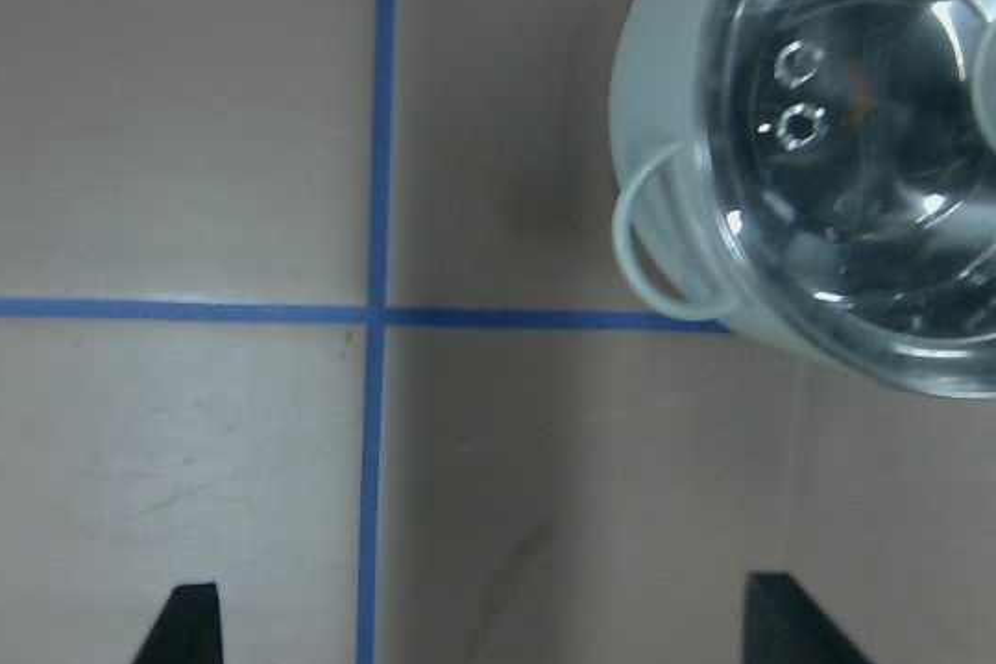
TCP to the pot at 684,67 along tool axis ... 18.4 cm
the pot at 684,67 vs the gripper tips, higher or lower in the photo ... Higher
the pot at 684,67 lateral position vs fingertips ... Right 9.4 cm
